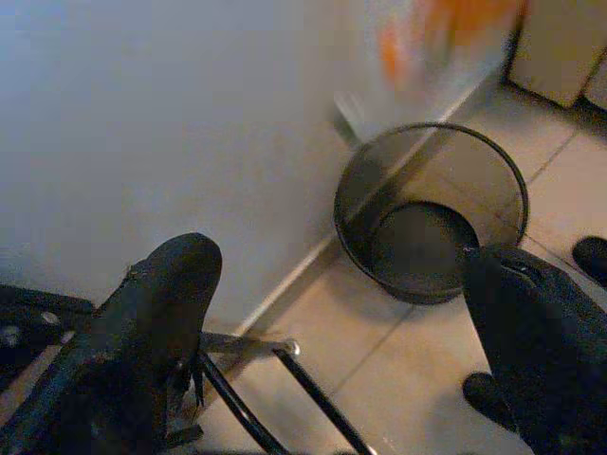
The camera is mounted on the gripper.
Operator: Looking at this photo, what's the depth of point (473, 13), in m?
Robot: It's about 0.543m away.
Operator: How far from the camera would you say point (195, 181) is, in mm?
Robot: I'd estimate 389mm.
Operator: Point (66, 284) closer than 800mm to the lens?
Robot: yes
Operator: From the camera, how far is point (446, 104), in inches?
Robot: Point (446, 104) sits about 28.3in away.
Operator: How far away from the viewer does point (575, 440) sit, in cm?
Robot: I'd estimate 6.3cm.
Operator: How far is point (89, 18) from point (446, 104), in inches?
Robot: Estimated: 24.8in.
